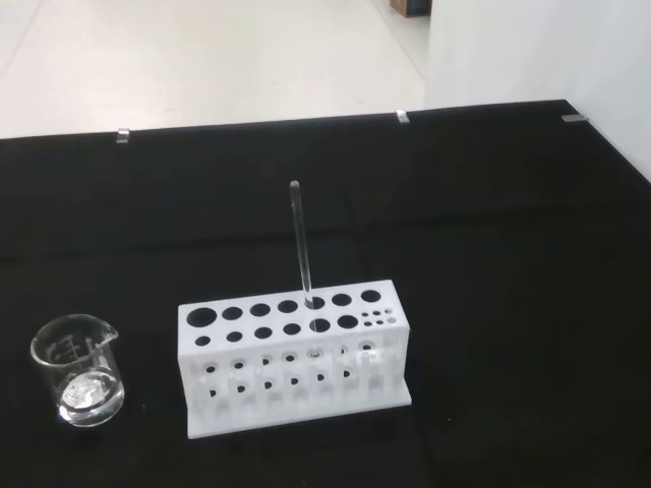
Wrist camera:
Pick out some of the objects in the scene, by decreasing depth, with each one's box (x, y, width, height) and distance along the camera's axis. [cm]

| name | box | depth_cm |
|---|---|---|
| glass beaker | [31, 314, 94, 113] | 64.4 |
| white test tube rack | [178, 281, 233, 157] | 61.5 |
| glass stirring rod | [290, 181, 23, 128] | 54.1 |

